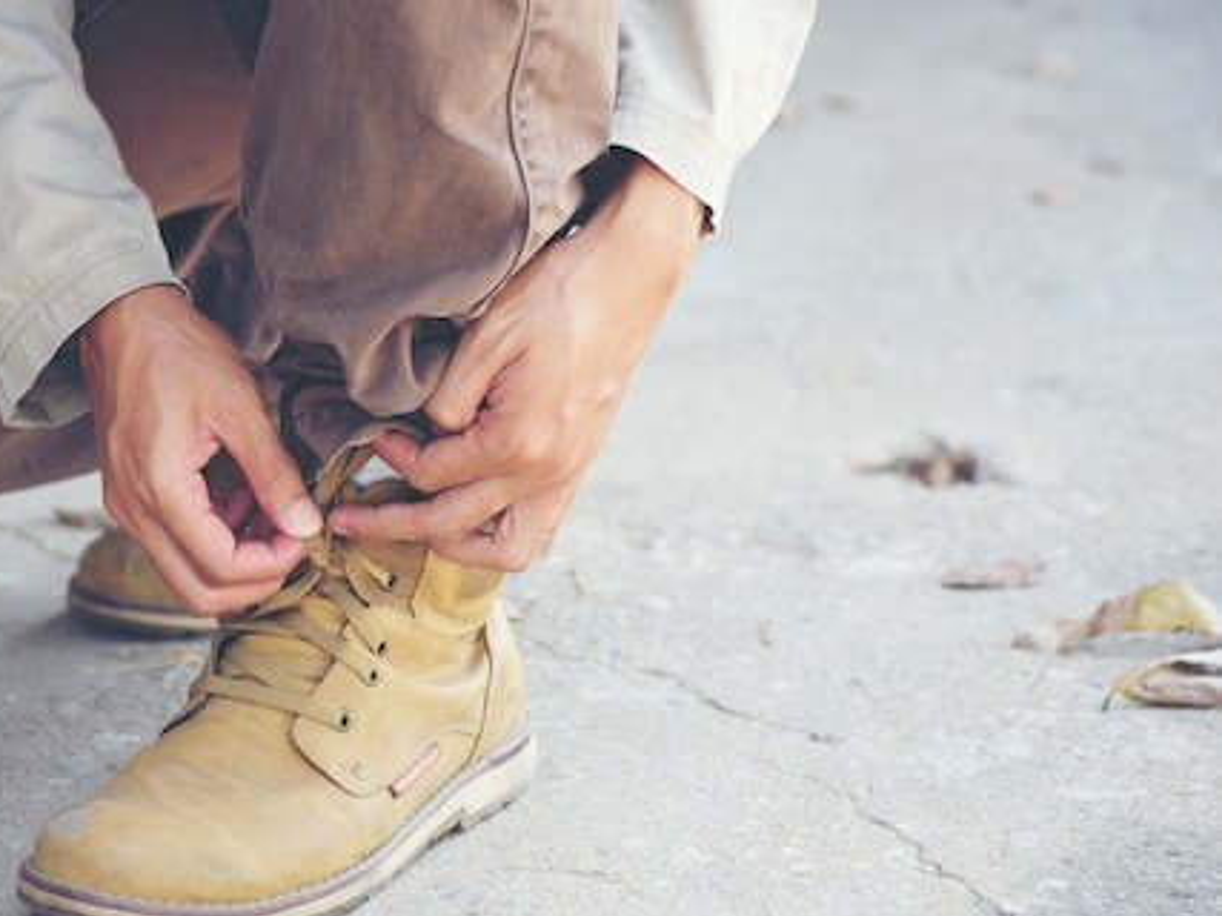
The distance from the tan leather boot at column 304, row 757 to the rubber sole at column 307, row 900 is 0.07 meters.
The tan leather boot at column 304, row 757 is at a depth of 1.32 meters.
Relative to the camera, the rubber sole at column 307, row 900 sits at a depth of 1.28 meters.
